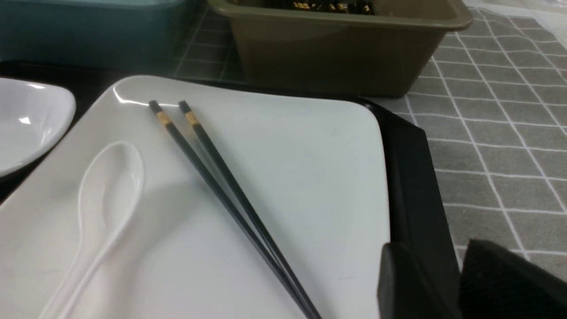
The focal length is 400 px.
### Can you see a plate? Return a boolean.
true

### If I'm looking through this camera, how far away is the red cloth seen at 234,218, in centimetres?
can't see any red cloth

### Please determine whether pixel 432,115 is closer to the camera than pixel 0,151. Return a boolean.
false

